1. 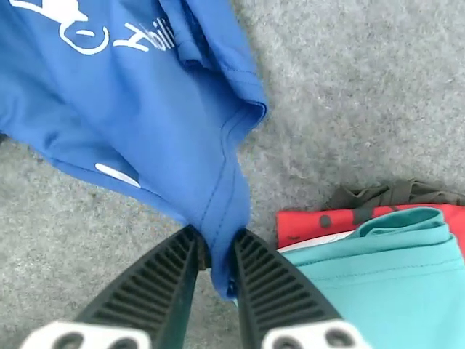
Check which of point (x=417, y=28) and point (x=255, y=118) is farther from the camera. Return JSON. {"result": "point (x=417, y=28)"}
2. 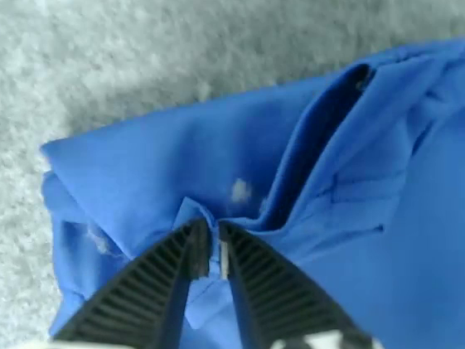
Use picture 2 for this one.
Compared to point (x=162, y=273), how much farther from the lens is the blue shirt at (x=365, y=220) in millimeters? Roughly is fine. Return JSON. {"result_mm": 35}
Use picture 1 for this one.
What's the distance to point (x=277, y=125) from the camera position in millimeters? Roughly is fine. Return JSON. {"result_mm": 245}
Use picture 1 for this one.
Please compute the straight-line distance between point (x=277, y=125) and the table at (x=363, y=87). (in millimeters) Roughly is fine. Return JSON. {"result_mm": 74}
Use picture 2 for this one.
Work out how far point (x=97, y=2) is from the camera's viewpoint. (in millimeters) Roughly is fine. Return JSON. {"result_mm": 127}
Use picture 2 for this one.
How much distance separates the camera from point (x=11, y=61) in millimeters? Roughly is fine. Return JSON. {"result_mm": 133}
